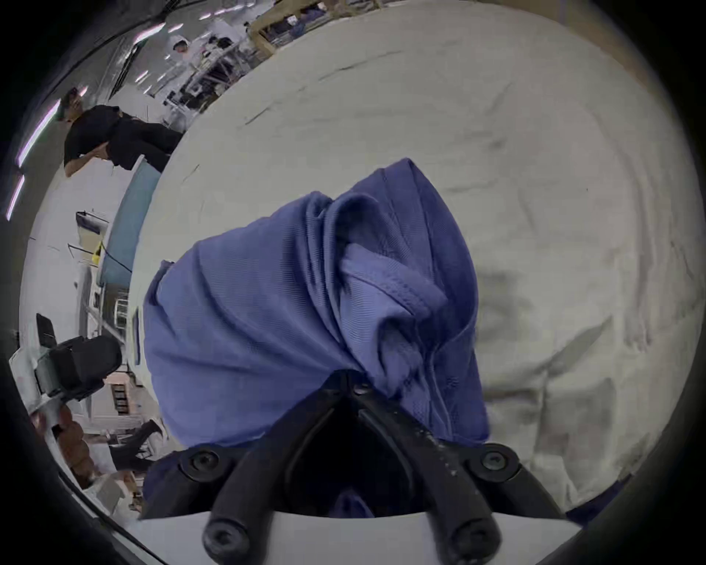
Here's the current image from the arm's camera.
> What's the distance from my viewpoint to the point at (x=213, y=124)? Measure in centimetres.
42.5
